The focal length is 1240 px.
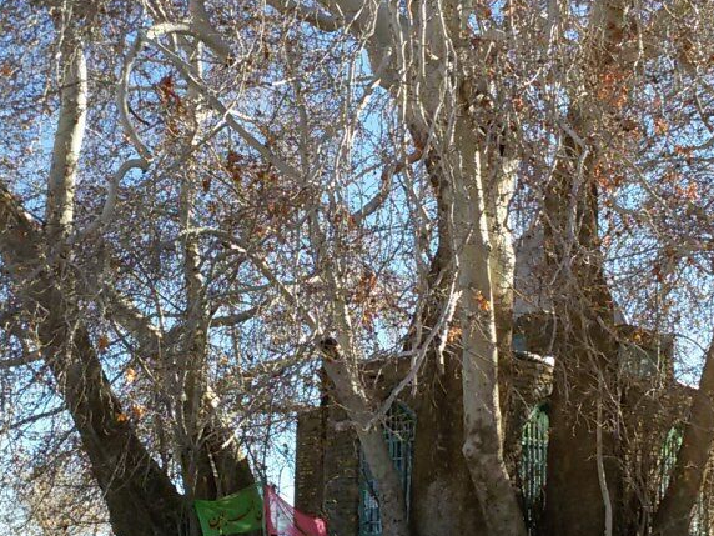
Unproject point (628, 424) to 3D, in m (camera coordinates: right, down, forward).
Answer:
(2.77, 1.59, 12.57)

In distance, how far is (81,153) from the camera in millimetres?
13057

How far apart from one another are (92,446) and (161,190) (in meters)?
3.44

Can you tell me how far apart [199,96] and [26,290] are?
214cm

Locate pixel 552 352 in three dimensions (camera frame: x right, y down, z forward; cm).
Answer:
(184, 80, 1163)

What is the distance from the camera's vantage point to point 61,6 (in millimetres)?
9877

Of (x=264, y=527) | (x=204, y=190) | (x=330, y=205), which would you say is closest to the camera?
(x=330, y=205)

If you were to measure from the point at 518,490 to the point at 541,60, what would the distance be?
4.98 meters

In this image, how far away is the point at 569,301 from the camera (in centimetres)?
1069

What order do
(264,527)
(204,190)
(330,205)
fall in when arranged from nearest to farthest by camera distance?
1. (330,205)
2. (204,190)
3. (264,527)

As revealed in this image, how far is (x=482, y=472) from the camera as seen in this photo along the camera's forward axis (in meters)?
11.2

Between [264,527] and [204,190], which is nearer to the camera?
[204,190]

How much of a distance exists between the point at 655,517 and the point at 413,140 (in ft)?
15.5

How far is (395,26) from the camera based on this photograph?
912 centimetres

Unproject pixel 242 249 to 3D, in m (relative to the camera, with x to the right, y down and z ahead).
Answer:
(-0.90, -0.15, 9.86)

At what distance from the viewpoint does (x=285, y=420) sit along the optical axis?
11.8 meters

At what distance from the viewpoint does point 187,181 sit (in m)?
9.83

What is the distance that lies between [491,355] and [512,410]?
1982 mm

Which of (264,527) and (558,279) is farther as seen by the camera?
(264,527)

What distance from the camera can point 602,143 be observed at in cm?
1031

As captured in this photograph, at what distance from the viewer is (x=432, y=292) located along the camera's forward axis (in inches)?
387

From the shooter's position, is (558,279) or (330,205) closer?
(330,205)

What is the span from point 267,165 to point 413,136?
1.25 m
